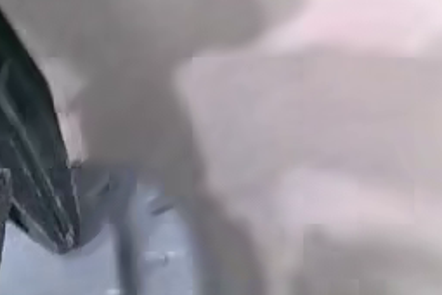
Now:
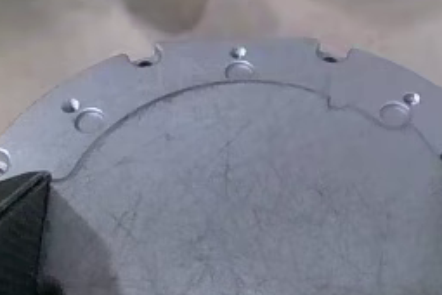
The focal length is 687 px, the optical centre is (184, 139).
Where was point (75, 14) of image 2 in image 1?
hidden
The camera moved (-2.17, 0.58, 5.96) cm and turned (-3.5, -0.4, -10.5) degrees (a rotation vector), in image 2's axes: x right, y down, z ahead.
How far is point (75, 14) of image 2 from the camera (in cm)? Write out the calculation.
In image 1: hidden, so can't triangulate
Depth ≈ 18.3 cm
